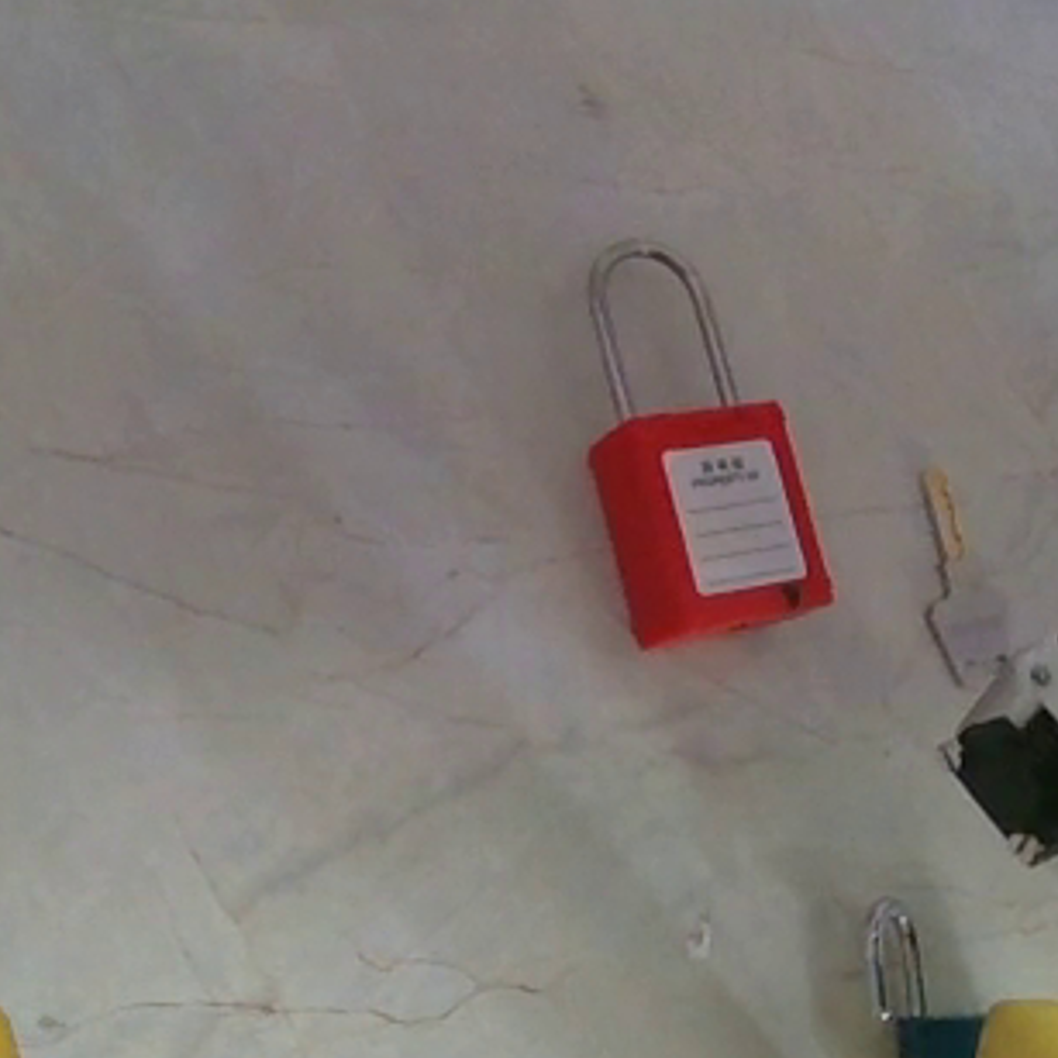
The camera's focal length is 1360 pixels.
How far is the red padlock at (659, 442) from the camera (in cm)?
28.9
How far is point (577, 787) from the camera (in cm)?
27.0
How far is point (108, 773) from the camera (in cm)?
23.7
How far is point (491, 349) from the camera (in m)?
0.287
